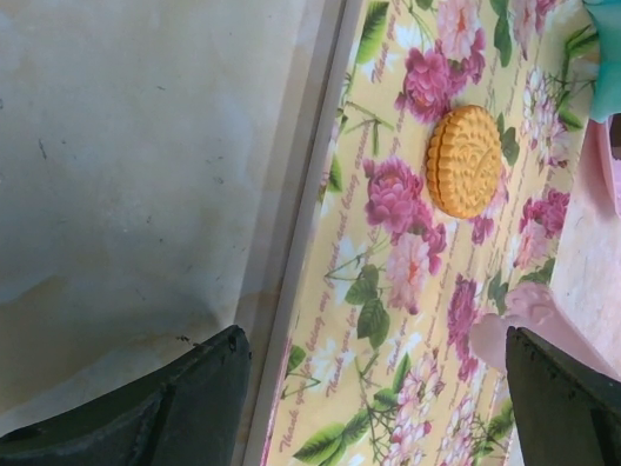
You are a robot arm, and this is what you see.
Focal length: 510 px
left/right shift for the floral tray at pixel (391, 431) (m)	0.007 to the right
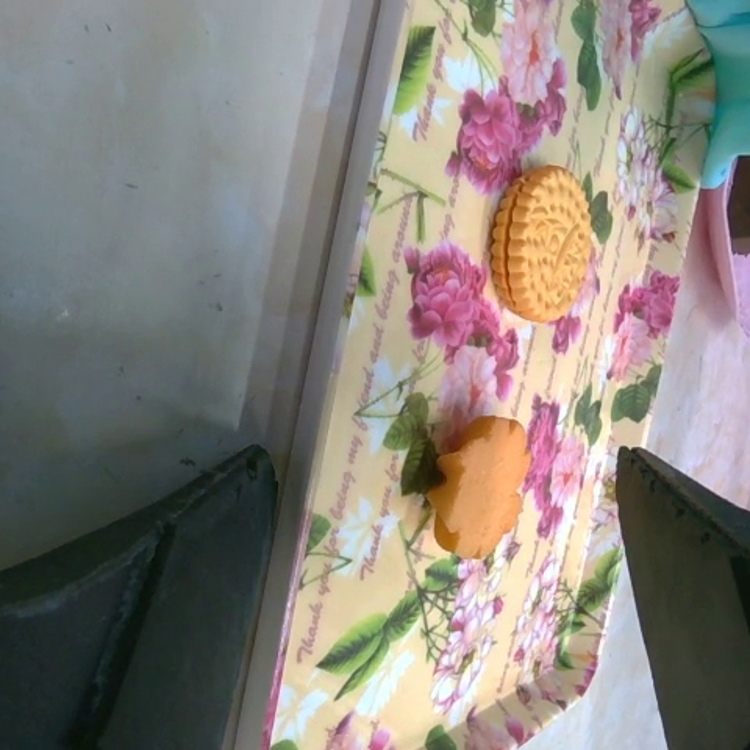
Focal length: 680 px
left/right shift for the orange leaf-shaped snack at pixel (474, 500) (m)	0.009 to the right
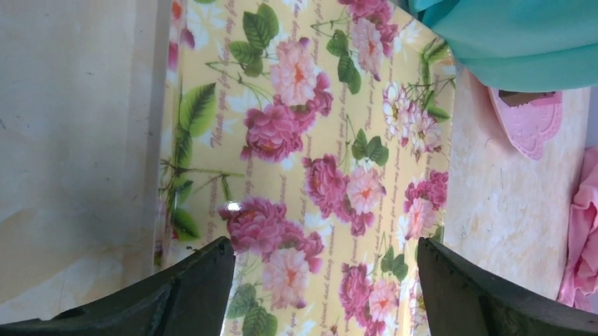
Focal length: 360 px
left/right shift for the floral tray at pixel (310, 97) (m)	0.008 to the left
